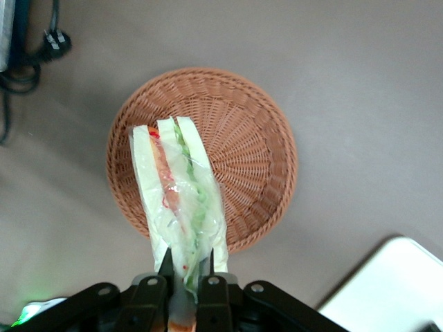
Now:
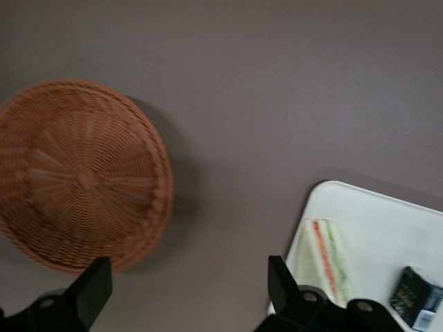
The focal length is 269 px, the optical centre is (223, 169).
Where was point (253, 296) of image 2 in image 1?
hidden
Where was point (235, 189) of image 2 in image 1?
[325, 216]
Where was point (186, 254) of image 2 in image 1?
[258, 255]
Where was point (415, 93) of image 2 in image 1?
out of view
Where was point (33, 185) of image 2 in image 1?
hidden
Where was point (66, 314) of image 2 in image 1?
on the gripper
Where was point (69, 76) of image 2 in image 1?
[221, 65]
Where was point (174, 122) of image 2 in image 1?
[299, 143]
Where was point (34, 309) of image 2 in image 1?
on the gripper
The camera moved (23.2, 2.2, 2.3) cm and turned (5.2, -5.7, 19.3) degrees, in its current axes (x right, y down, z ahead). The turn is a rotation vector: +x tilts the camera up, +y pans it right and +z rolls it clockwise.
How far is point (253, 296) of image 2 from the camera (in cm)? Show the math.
In image 1: hidden, so can't triangulate
Depth by eye ≈ 45.1 cm
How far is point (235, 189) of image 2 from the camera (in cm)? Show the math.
In image 1: (325, 216)
Lens distortion: small
With the camera's turn undone = (325, 216) rotated by (-5.2, 5.7, -19.3) degrees = (373, 200)
Disparity in x = 373 - 235 = 138 px
Pixels from centre = 373 - 223 = 150 px
Depth = (focal length · move right - pixels from centre · move ahead) / disparity = (269 · 23.2 - 150 · 2.3) / 138 = (6240.8 - 345) / 138 = 5895.8 / 138 = 42.7 cm
